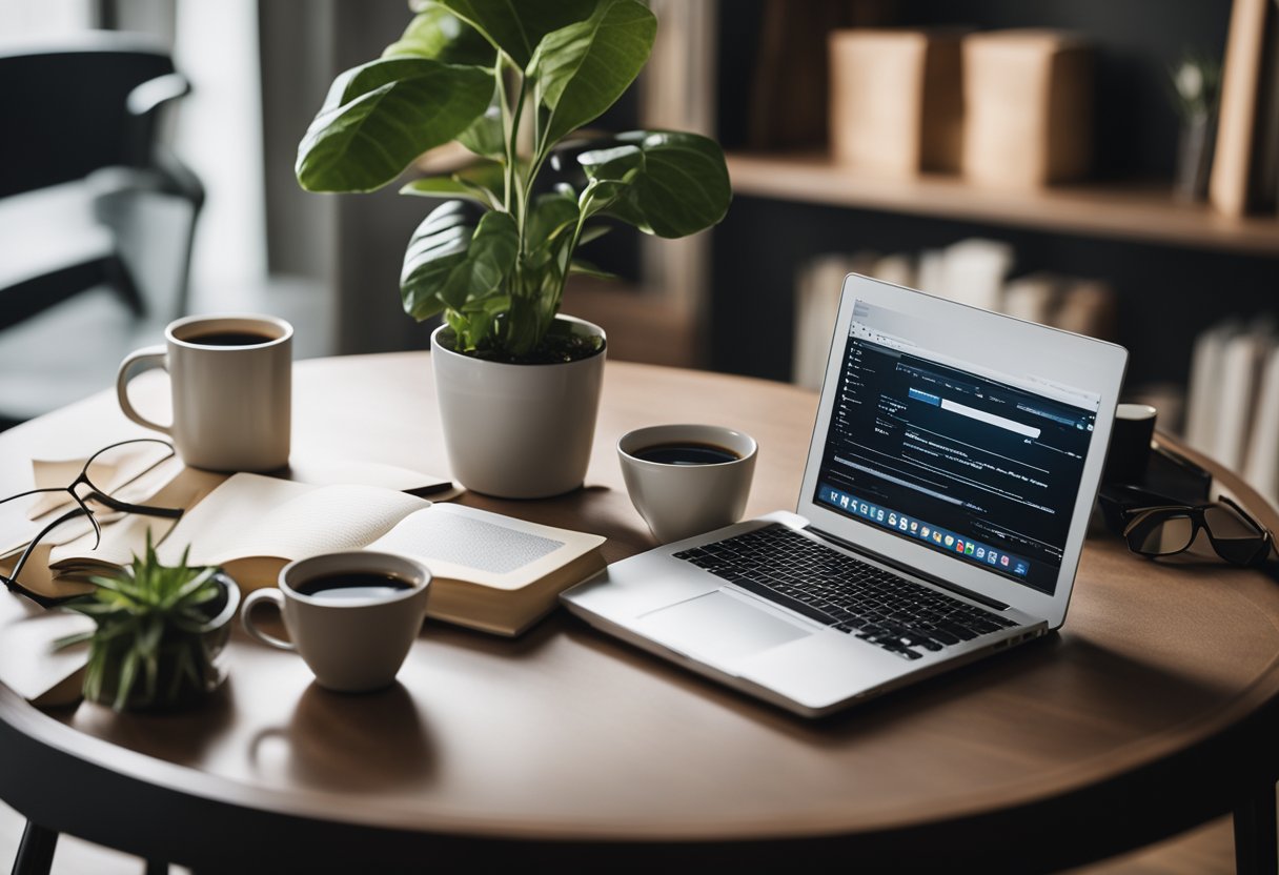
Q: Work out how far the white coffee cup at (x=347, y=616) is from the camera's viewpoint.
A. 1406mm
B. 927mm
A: A. 1406mm
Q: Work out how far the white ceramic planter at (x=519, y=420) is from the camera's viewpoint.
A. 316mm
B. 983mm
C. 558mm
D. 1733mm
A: D. 1733mm
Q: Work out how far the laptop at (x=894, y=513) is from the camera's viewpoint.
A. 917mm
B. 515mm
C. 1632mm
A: C. 1632mm
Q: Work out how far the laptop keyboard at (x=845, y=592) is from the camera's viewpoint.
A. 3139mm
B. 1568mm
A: B. 1568mm
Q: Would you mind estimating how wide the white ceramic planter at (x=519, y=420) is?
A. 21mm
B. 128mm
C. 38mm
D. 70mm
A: B. 128mm
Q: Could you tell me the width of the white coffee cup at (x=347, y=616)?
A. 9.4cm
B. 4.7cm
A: A. 9.4cm
